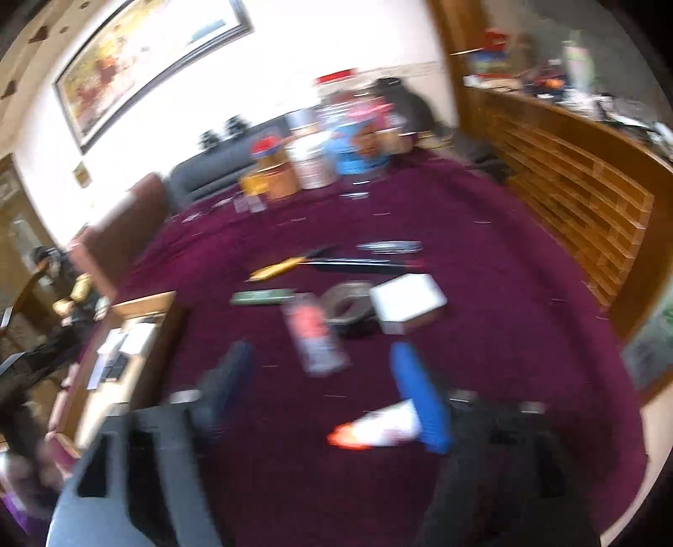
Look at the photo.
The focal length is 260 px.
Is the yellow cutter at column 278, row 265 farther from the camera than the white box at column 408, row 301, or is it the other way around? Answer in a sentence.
The yellow cutter sits farther back.
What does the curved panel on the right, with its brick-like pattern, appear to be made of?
It appears to be made of wood.
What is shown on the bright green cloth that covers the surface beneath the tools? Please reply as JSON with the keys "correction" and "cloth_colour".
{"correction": "The cloth is not bright green; it is a dark purple or maroon, and various small items lie on it.", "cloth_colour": "dark purple or maroon"}
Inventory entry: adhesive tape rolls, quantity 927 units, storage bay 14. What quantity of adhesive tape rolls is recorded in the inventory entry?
927 units
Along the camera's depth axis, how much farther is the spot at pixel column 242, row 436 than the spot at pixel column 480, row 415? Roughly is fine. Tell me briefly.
About 5 inches further away.
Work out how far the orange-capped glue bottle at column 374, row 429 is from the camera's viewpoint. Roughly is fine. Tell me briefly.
About 6 inches.
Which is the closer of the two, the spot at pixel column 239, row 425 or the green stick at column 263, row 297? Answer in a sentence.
The spot at pixel column 239, row 425 is closer.
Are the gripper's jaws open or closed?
Open
